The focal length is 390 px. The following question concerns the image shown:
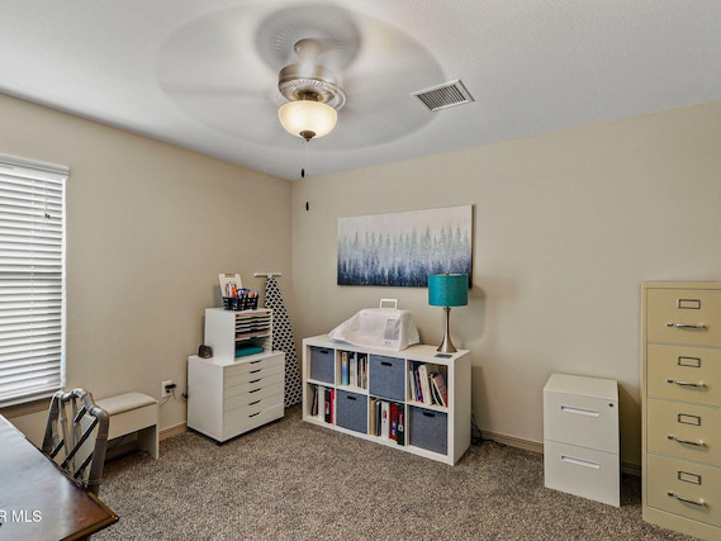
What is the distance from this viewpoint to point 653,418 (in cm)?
211

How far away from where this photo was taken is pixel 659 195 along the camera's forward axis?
2.46 m

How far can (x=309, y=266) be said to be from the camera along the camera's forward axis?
13.6 ft

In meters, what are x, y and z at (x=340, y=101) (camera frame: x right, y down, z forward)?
(-0.11, -0.95, 2.19)

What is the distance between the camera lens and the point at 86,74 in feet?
6.64

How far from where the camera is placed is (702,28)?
1.64 meters

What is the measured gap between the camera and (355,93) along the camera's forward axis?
7.21ft

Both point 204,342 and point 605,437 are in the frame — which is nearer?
point 605,437

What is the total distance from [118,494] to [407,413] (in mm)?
1895

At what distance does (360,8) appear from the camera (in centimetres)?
153

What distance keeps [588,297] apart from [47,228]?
3574mm

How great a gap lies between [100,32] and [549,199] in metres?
2.79

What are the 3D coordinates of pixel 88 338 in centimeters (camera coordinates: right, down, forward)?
(-184, 46, 263)

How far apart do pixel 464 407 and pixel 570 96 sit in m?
2.16

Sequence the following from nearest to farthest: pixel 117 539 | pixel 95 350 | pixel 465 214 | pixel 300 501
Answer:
pixel 117 539, pixel 300 501, pixel 95 350, pixel 465 214

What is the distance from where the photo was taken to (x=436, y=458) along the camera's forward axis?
276cm

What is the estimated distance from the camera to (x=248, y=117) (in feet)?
8.36

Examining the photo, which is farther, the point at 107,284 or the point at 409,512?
the point at 107,284

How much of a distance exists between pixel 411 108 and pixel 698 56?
4.59 ft

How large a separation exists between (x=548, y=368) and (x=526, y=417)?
1.39 feet

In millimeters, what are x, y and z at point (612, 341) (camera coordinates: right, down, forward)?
(1674, 471, 2600)

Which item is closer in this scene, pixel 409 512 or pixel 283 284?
pixel 409 512

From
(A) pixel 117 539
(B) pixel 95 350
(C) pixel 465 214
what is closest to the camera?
(A) pixel 117 539
